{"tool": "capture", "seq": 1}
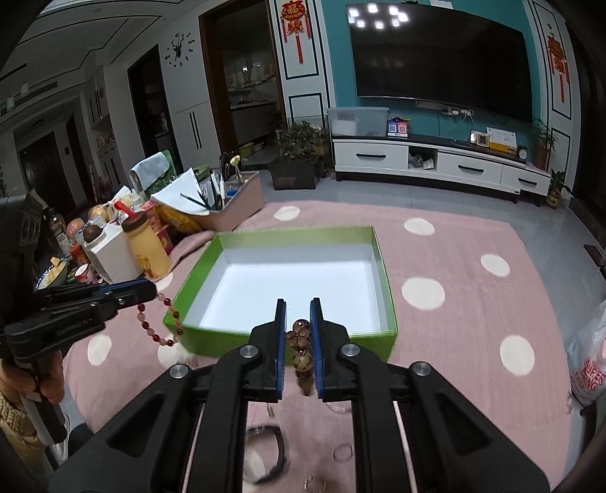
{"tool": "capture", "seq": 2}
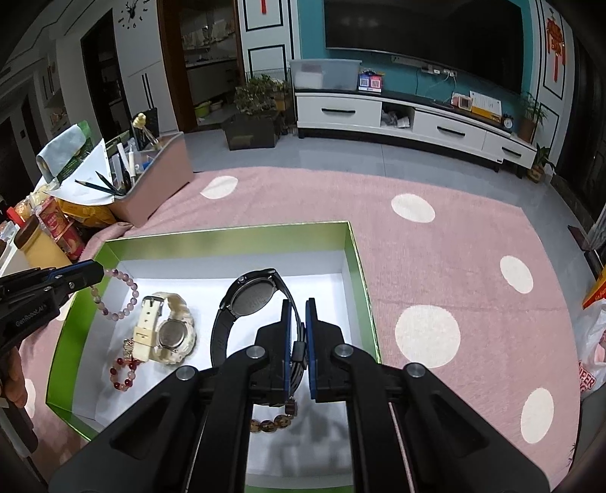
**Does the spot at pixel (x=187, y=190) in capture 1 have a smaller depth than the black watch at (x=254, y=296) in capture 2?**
nope

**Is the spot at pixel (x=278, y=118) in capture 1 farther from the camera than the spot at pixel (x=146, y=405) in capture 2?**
yep

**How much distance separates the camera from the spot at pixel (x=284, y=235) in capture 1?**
1.3 feet

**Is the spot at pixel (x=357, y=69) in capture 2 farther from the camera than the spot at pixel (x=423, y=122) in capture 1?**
nope

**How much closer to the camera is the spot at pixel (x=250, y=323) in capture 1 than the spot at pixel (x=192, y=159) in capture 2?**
4.1 feet

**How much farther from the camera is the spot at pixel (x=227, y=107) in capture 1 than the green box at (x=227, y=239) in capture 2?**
7.1 feet

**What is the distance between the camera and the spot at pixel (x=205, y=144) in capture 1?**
8.3 feet

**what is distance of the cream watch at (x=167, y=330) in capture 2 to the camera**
0.6 feet

